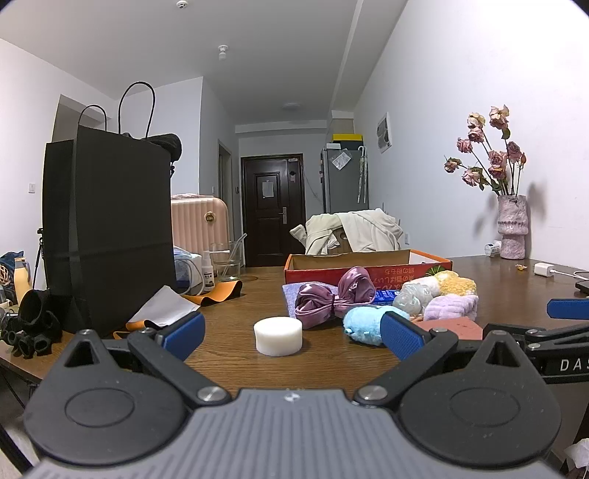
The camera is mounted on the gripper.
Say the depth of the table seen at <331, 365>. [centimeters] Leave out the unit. 27.9
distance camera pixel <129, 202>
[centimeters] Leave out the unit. 40.0
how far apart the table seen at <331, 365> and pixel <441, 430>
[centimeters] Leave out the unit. 25.6
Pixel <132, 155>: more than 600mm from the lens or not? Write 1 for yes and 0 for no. 0
